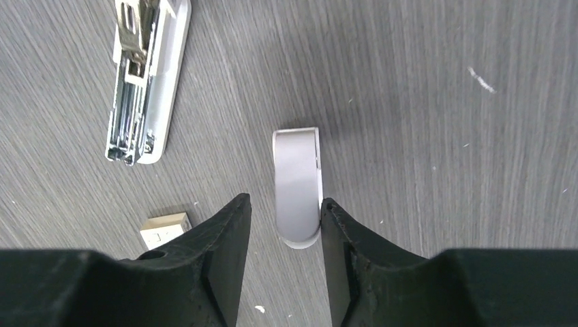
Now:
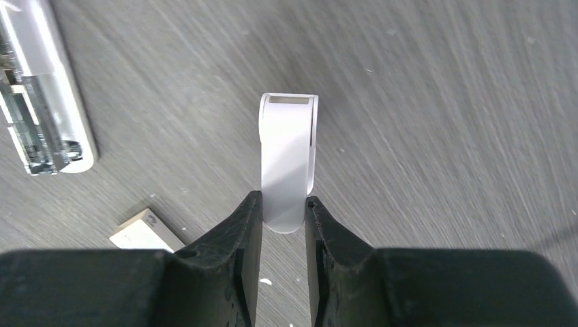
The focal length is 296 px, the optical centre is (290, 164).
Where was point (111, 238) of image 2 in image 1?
[142, 233]
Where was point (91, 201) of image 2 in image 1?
[134, 188]
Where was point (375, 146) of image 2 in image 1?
[409, 226]
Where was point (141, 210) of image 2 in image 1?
[177, 212]
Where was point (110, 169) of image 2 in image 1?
[166, 167]
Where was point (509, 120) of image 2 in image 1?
[520, 242]
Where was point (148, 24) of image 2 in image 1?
[269, 61]
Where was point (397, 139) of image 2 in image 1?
[429, 226]
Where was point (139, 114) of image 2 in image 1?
[220, 131]
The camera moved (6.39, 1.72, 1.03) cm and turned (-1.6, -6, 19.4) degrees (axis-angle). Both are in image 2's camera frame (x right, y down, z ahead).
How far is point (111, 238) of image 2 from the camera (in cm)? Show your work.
In image 1: (142, 233)
Lens distortion: small
Without the rotation = (142, 233) rotated by (1.6, 6, -19.4) degrees = (207, 260)
Disparity in x = 207 − 111 = 96 px
Pixels from centre = 207 − 290 = -83 px
Depth = (focal length × move right − pixels from centre × move ahead) ÷ disparity = (296 × 6.39 − (-83) × 1.03) ÷ 96 = (1891.44 − (-85.49)) ÷ 96 = 1976.93 ÷ 96 = 20.6 cm
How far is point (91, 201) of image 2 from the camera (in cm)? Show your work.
In image 1: (134, 188)
Lens distortion: small
Without the rotation = (134, 188) rotated by (1.6, 6, -19.4) degrees = (186, 222)
Disparity in x = 186 − 91 = 95 px
Pixels from centre = 186 − 290 = -104 px
Depth = (focal length × move right − pixels from centre × move ahead) ÷ disparity = (296 × 6.39 − (-104) × 1.03) ÷ 95 = (1891.44 − (-107.12)) ÷ 95 = 1998.56 ÷ 95 = 21.0 cm
